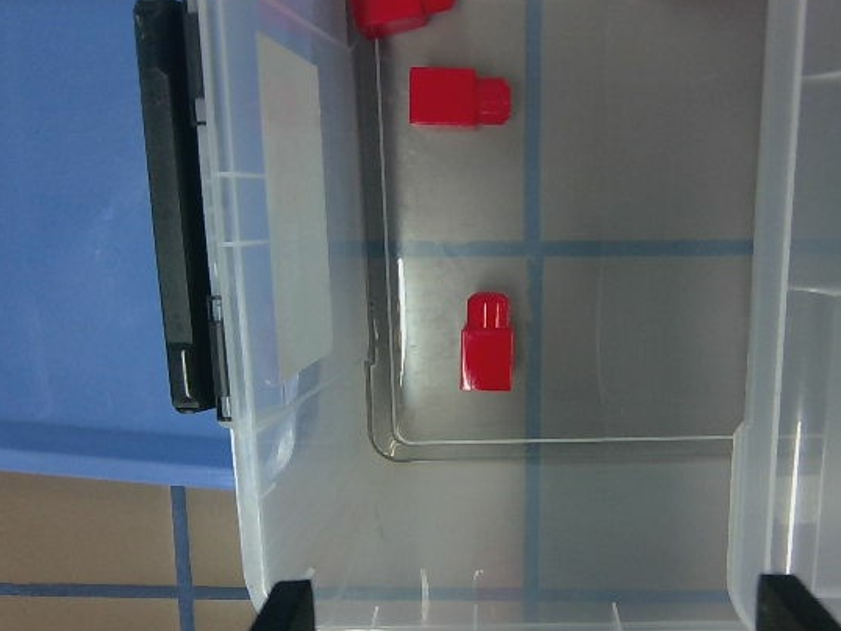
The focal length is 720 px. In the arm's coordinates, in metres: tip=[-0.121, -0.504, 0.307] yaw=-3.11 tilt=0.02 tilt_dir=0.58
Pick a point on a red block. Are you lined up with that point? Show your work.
Red block: pixel (486, 338)
Spot straight below the gripper: (507, 371)
Offset right in the image: about -0.011 m
Offset up in the image: about 0.020 m
Image right, in the arm's axes = (cos(yaw), sin(yaw)) = (cos(-3.11), sin(-3.11)) = (-1.000, -0.032)
Image up, in the arm's axes = (-sin(yaw), cos(yaw)) = (0.032, -1.000)
Move = offset right * image right + offset up * image up = -0.011 * (-1.000, -0.032) + 0.020 * (0.032, -1.000) = (0.012, -0.020) m
New position = tip + move = (-0.121, -0.504) + (0.012, -0.020) = (-0.109, -0.524) m
Distance to move = sqrt(0.012^2 + (-0.020)^2) = 0.023 m
Lined up (within 0.02 m)? 0.023 >= 0.02, so no
